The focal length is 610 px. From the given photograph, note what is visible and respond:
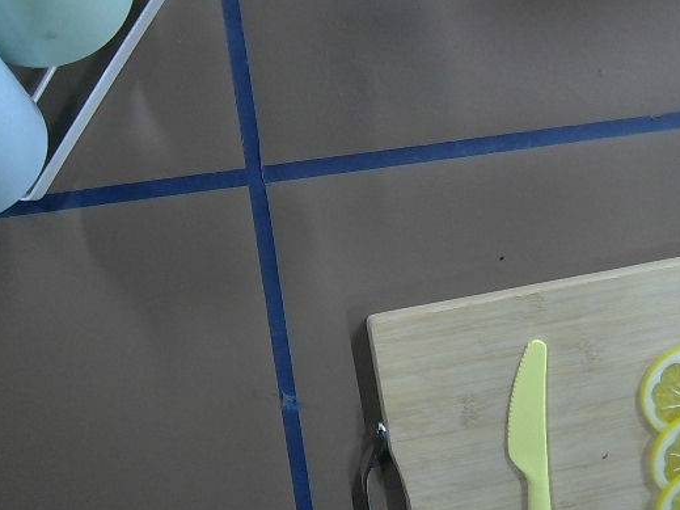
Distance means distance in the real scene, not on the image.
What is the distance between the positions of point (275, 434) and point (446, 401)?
0.337 ft

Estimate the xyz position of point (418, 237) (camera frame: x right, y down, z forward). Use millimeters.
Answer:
(46, -10, 358)

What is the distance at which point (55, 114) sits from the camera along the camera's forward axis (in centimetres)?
34.5

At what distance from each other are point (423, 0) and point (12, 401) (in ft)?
1.09

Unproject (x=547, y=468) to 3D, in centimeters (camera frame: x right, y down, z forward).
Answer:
(12.2, 12.6, 35.7)

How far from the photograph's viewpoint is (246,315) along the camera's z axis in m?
0.36

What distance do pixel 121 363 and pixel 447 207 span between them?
0.21 m

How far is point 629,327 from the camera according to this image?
353 millimetres

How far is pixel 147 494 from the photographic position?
0.36 m

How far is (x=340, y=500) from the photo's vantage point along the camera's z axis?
0.37 m

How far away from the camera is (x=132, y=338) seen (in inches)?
14.06

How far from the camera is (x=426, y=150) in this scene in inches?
13.95

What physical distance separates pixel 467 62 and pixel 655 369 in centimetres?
21.0

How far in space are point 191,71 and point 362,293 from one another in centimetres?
16.0

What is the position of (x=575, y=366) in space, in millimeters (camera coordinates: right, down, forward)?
(138, 65, 354)

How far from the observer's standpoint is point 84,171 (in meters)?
0.35

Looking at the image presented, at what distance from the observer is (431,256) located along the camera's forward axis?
359 mm

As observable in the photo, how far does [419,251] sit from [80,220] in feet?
0.65
